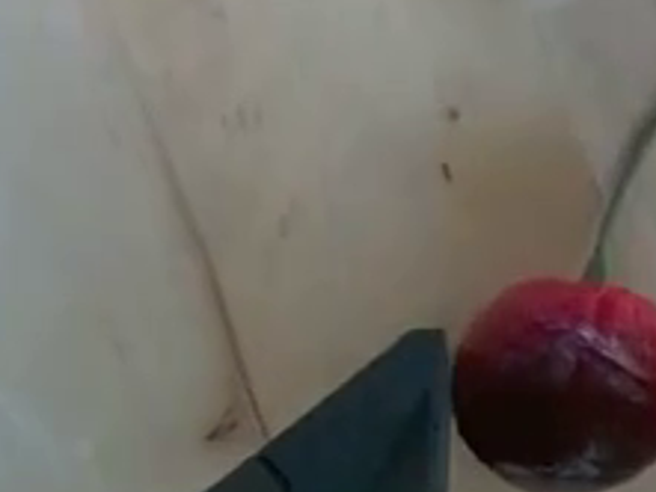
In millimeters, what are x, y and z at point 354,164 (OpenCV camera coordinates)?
(3, -9, 109)

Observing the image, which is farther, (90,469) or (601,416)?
(90,469)

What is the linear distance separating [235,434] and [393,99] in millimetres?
41

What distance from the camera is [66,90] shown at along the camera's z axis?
0.375 feet

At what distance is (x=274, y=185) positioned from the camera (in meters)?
0.11

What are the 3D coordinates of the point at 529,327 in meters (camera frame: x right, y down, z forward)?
(0.020, 0.008, 0.093)

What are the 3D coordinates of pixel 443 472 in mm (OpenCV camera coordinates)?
(12, 22, 95)

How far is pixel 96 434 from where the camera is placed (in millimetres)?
116

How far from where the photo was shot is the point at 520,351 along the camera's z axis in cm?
9.2

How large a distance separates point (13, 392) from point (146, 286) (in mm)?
19

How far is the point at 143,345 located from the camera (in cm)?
11.4

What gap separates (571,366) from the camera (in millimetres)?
90

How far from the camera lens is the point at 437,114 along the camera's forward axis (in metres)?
0.11

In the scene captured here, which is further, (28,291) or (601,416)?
(28,291)

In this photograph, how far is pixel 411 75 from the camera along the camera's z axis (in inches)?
4.21

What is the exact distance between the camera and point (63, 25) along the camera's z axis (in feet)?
0.37

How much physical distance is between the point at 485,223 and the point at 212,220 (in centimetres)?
3.0

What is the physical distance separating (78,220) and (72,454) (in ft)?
0.09

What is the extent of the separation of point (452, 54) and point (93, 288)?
48mm
